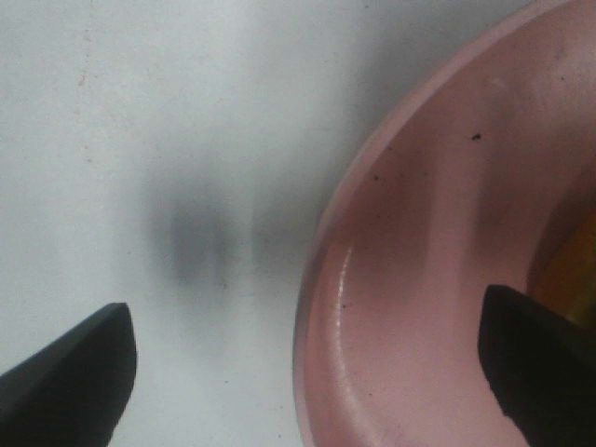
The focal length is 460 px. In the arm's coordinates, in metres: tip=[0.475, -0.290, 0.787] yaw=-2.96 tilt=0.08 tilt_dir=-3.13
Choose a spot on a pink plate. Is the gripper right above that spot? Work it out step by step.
Pink plate: at (468, 186)
Spot straight below the gripper: (287, 262)
Error right in the image ≈ 0.052 m
Error up in the image ≈ 0.029 m
Image right, in the arm's axes = (cos(yaw), sin(yaw)) = (cos(-2.96), sin(-2.96)) = (-0.984, -0.181)
Image up, in the arm's axes = (-sin(yaw), cos(yaw)) = (0.181, -0.984)
Move = error right × image right + error up × image up = 0.052 × (-0.984, -0.181) + 0.029 × (0.181, -0.984) = (-0.046, -0.038) m
New position = tip + move = (0.475, -0.290) + (-0.046, -0.038) = (0.429, -0.328) m
Length of the move = √((-0.046)² + (-0.038)²) = 0.060 m
Lined up (within 0.02 m)? 0.060 ≥ 0.02, so no
